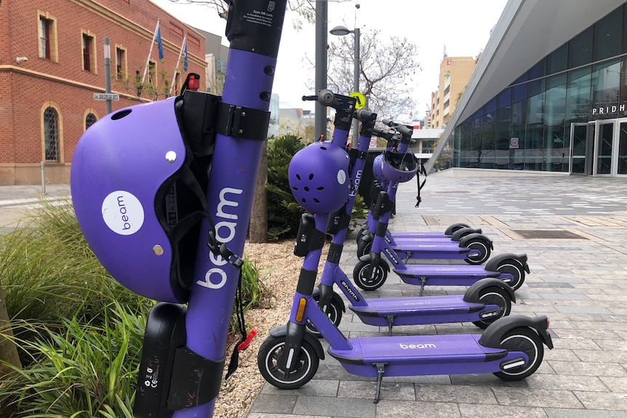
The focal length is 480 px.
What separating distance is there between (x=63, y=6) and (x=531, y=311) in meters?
27.9

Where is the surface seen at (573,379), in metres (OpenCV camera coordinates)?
(1.71, 1.12, 3.13)

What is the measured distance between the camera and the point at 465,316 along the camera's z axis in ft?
12.9

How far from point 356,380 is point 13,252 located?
247cm

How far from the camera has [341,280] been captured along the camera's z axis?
391 centimetres

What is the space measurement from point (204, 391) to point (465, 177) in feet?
115

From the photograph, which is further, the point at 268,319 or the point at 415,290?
the point at 415,290

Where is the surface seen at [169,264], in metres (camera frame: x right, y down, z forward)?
(-0.35, 0.14, 1.15)

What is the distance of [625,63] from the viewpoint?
2452 cm

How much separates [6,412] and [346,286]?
2.41 m

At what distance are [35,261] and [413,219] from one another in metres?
8.81

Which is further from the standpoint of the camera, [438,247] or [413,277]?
[438,247]

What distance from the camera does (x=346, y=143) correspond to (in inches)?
132

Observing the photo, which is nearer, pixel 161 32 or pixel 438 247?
pixel 438 247

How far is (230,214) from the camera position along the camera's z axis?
1.27 m

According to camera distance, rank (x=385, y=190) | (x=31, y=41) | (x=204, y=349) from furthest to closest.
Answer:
(x=31, y=41)
(x=385, y=190)
(x=204, y=349)

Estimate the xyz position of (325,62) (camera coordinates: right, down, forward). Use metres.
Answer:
(0.22, -2.65, 8.61)

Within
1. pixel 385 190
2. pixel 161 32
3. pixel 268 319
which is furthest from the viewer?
pixel 161 32

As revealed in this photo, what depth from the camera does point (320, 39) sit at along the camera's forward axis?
8688 mm

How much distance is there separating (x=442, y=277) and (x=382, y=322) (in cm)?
143

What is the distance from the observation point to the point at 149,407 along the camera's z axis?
52.0 inches

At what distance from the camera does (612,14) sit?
84.0ft

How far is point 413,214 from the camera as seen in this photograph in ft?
39.0
